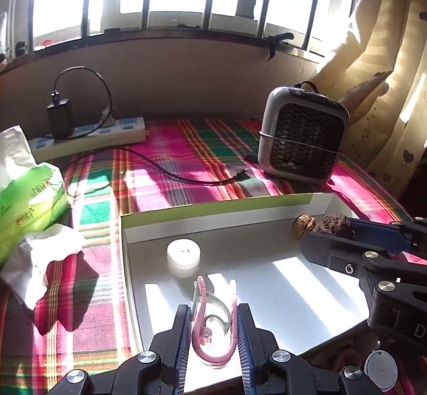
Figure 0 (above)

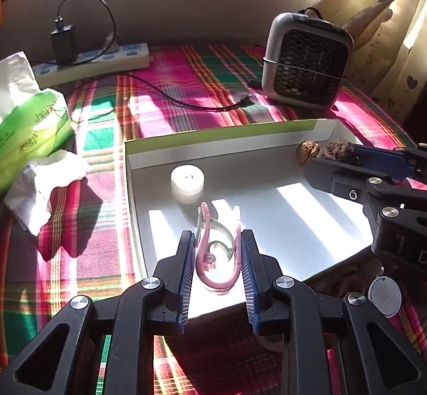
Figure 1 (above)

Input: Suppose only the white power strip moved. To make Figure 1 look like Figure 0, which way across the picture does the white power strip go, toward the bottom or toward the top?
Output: toward the bottom
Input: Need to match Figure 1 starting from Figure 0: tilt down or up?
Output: down
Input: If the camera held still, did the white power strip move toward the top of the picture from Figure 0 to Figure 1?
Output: yes
